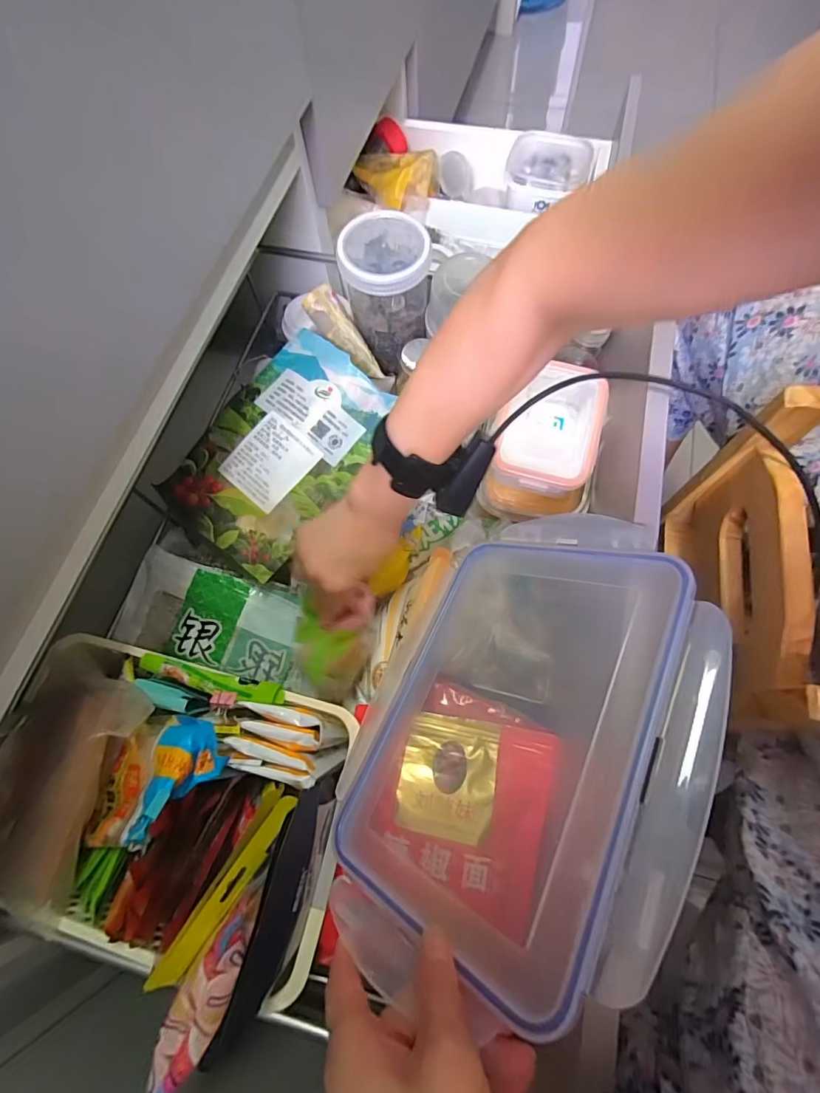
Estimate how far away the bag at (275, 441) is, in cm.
52.2
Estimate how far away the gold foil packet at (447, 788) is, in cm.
37.6
